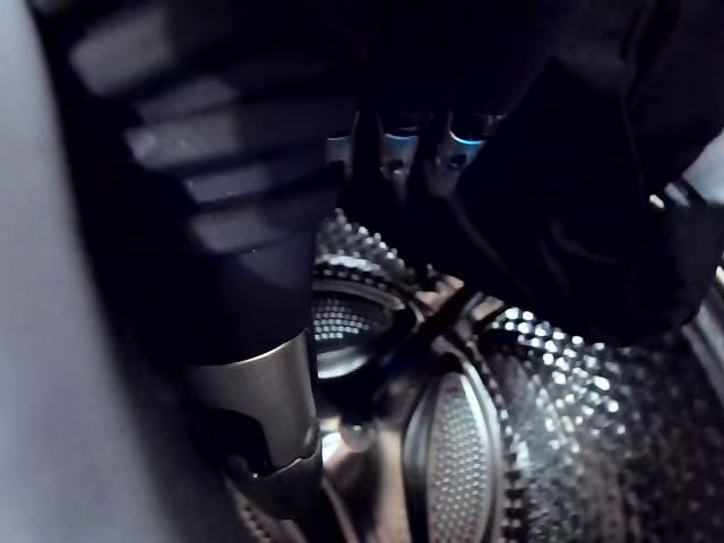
Query: Which one's nearer, the point at <666, 103> or the point at <264, 326>?
Result: the point at <264, 326>
Query: Can you tell how far the point at <292, 500> is from the camera? Roughly is fine.
Result: ~9 cm
Query: How far away does the point at <259, 136> sit from the point where this was shot? Roughly is fine.
Result: ~5 cm
Query: If I'm looking through this camera, how far away is the point at <144, 371>? Roughly is fine.
Result: ~6 cm
Query: How far do you reckon the point at <292, 500> is from the point at <264, 326>? Roughly is fine.
Result: ~5 cm
